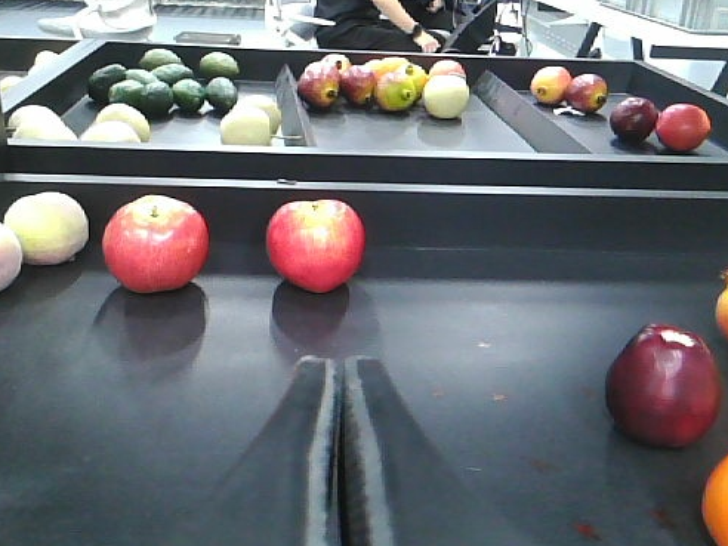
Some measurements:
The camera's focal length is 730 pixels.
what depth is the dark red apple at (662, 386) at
approximately 52.0 centimetres
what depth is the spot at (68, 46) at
approximately 151.4 centimetres
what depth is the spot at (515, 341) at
approximately 68.2 centimetres
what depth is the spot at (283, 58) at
approximately 155.6 centimetres
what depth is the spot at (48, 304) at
approximately 68.4 centimetres
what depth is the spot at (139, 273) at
approximately 67.9 centimetres
